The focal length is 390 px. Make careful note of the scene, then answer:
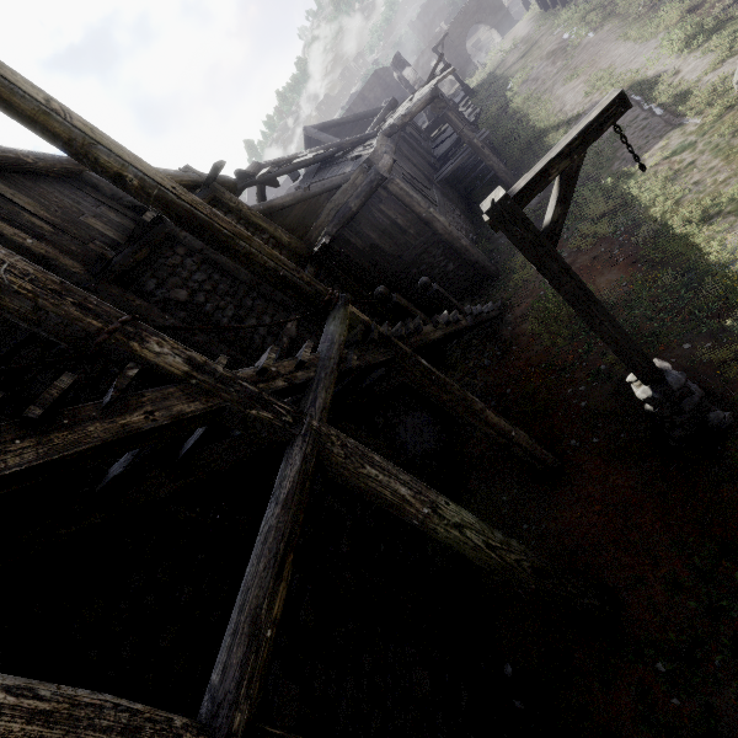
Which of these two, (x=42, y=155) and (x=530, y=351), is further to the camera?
(x=530, y=351)

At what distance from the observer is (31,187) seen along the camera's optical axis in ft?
20.0

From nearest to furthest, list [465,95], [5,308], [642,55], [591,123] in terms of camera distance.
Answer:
[5,308] < [591,123] < [642,55] < [465,95]

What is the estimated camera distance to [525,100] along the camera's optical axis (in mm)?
20642

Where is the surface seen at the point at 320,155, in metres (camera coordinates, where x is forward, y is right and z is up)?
(12.59, -1.53, 6.80)

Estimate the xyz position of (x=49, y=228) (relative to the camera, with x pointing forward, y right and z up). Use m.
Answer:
(5.89, -4.69, 2.07)

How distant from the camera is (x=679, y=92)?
35.7 ft

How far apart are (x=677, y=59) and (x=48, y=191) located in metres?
16.8

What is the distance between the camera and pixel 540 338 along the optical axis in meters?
9.74

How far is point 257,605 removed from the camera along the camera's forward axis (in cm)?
245

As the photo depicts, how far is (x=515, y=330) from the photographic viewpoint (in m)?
10.6

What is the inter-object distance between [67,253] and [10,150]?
74.4 inches

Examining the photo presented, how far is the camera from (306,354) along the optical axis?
13.5 feet

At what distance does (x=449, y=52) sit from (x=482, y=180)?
39.4m

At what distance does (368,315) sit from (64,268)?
676 centimetres

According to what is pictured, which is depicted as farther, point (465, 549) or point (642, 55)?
point (642, 55)

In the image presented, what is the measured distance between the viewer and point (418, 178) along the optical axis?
14564 mm

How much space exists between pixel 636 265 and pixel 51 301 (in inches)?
405

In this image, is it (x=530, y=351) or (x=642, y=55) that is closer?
(x=530, y=351)

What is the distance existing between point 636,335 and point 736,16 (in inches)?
442

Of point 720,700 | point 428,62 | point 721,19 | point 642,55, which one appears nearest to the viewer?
point 720,700

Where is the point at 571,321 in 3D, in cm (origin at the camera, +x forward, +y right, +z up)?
(927, 482, 112)

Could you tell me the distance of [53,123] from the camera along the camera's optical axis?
4047 mm
